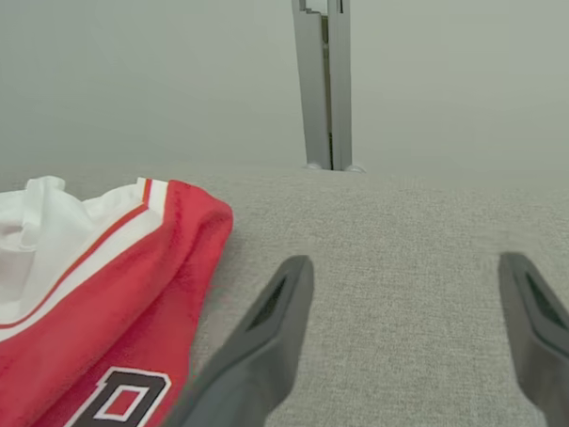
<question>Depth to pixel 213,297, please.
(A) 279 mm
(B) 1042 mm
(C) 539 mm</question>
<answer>A</answer>
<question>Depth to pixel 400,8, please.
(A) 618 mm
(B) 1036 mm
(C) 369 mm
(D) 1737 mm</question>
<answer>A</answer>
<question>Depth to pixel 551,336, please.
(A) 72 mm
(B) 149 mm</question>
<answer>A</answer>
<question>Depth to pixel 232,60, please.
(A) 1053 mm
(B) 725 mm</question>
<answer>B</answer>
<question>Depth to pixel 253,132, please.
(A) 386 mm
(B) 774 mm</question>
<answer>B</answer>
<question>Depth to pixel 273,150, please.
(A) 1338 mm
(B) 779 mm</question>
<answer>B</answer>
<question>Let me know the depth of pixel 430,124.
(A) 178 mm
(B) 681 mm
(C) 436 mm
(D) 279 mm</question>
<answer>B</answer>
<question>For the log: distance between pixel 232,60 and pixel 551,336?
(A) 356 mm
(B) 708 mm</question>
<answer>B</answer>
